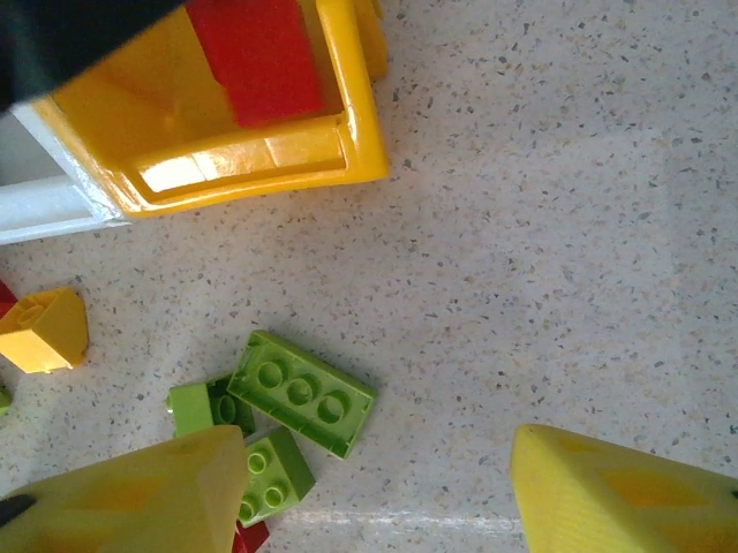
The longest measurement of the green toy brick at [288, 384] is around 64 mm.
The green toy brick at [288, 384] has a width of 34 mm.
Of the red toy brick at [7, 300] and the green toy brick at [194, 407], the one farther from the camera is the red toy brick.
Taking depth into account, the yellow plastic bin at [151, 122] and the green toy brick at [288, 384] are 135 mm apart.
